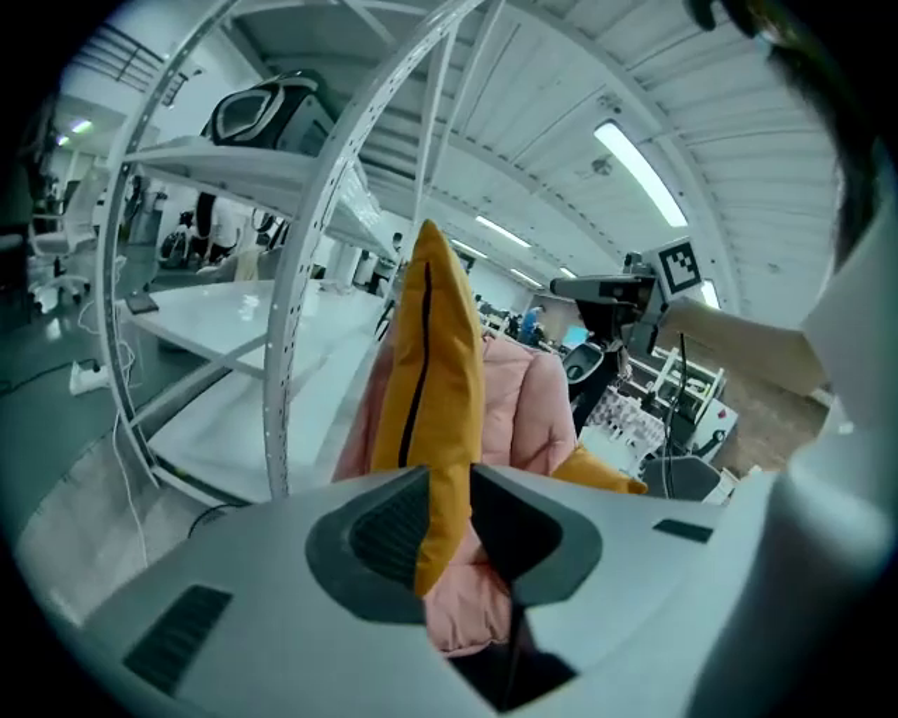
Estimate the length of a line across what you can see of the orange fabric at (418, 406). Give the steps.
Actual span ≈ 12.3 cm
Opposite edges: (383, 401), (481, 417)
Span in pixels = √((481 − 383)² + (417 − 401)²) = 99 px
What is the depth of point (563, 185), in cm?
209.9
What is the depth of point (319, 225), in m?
0.23
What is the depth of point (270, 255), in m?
0.91
